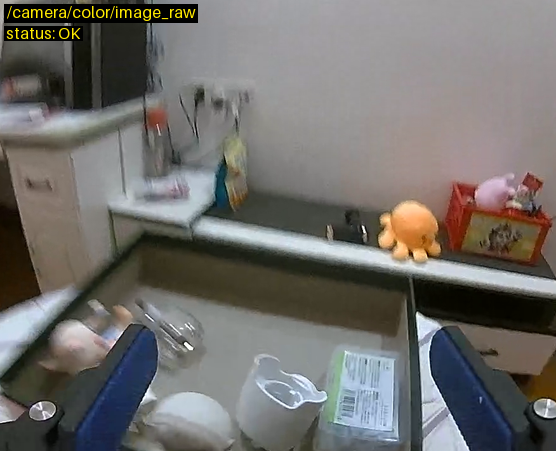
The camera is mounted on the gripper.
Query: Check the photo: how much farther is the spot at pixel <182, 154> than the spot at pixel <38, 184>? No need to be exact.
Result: 423 mm
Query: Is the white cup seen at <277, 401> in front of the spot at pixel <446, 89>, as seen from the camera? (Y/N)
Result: Y
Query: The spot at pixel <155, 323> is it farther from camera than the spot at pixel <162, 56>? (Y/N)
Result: N
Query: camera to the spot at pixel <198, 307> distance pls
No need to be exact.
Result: 380 mm
